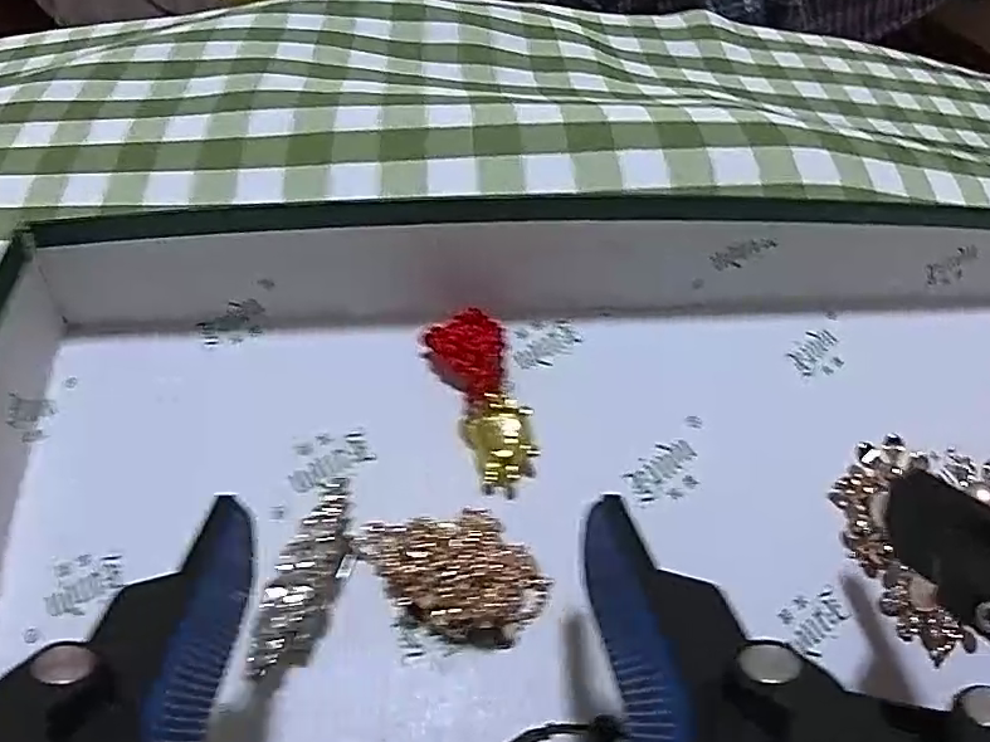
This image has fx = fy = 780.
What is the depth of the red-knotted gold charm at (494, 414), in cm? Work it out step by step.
True size ≈ 4.1 cm
Edges: (454, 315), (521, 480)
Size in pixels = √((521 - 454)² + (480 - 315)²) = 178 px
Distance = focal length × true size / size in pixels = 780 × 4.1 / 178 = 18.0 cm
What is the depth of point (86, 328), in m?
0.19
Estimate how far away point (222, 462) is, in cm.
16.3
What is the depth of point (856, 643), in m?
0.13
